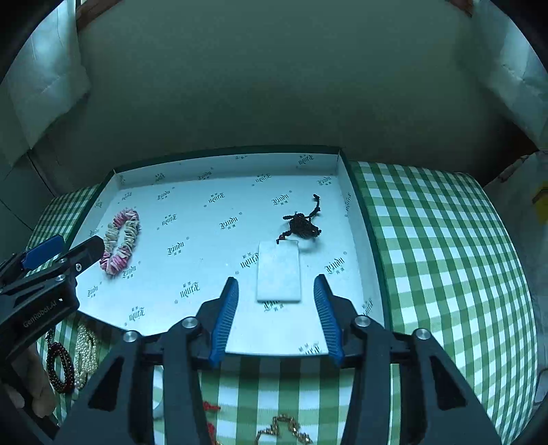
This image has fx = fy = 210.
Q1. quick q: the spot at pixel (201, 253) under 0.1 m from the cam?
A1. No.

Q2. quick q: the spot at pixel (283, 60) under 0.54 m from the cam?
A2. Yes.

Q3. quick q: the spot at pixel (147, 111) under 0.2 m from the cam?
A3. No.

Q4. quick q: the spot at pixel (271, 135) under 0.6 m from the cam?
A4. Yes.

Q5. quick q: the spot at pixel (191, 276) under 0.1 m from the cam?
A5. No.

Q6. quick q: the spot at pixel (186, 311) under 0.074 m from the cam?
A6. No.

